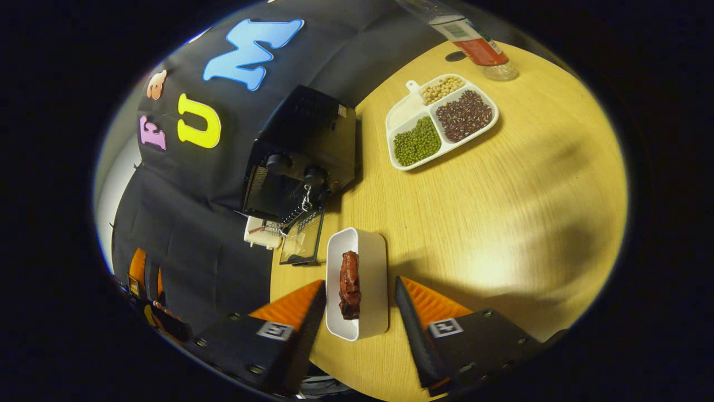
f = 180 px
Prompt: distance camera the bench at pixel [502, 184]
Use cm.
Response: 11.4 centimeters.

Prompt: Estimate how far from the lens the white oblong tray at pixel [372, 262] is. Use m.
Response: 0.183 meters.

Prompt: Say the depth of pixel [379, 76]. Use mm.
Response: 345 millimeters.

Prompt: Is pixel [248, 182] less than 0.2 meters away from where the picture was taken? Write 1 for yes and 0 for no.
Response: 0

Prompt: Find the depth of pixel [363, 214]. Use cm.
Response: 27.2 centimeters.

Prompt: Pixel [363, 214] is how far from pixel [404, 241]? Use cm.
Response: 9.7 centimeters.

